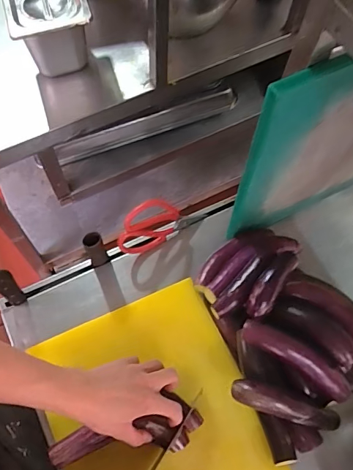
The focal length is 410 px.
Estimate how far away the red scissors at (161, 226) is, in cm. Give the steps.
Edges: (117, 245), (205, 215)
True span parallel to the image plane ~ 16.3 cm
Span in the image = sqrt((205 - 117)**2 + (245 - 215)**2) = 93 px
Distance = focal length * true span / span in the image = 410 * 16.3 / 93 = 71.9 cm
